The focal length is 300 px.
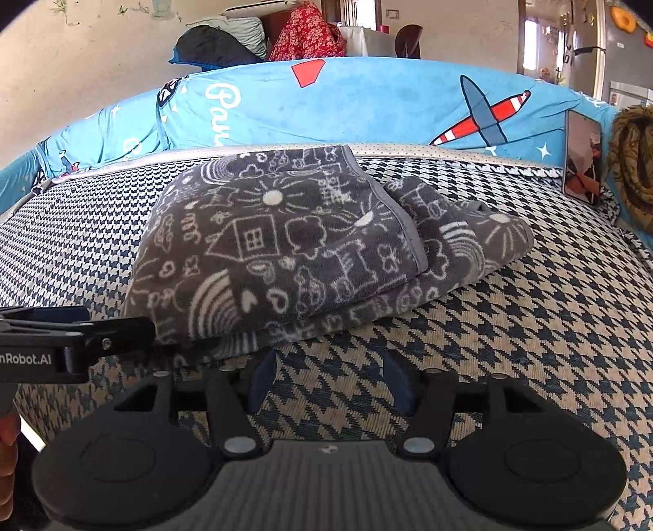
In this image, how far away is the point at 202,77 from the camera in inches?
19.18

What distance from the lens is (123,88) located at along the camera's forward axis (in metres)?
1.130

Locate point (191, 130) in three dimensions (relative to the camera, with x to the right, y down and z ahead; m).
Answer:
(-0.284, -0.318, 0.527)

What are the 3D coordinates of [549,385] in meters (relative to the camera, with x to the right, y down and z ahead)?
(0.143, 0.066, 0.150)

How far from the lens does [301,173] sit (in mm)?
261

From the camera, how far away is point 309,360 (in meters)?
0.193

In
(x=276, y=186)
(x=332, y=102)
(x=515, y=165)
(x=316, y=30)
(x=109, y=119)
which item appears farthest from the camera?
(x=316, y=30)

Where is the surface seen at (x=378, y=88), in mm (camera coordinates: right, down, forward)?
(82, -322, 422)

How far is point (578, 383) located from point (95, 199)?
759 millimetres

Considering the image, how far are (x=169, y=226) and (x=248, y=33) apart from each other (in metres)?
1.561

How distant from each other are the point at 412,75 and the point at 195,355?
49.6 cm

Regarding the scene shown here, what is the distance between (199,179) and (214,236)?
0.324 ft

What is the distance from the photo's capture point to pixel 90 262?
1.043ft

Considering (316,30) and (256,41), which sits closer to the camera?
(316,30)

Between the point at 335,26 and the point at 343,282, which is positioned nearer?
the point at 343,282

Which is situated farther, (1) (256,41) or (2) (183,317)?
(1) (256,41)

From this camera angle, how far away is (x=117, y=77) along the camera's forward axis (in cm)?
106.4

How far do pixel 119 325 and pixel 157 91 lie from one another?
0.662m

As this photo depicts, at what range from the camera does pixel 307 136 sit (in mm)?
486

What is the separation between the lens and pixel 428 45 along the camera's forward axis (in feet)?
8.822

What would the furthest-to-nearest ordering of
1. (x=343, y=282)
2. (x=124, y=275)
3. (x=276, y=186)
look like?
(x=124, y=275), (x=276, y=186), (x=343, y=282)

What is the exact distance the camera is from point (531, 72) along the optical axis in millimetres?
2495

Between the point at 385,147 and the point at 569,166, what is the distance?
1.018 feet
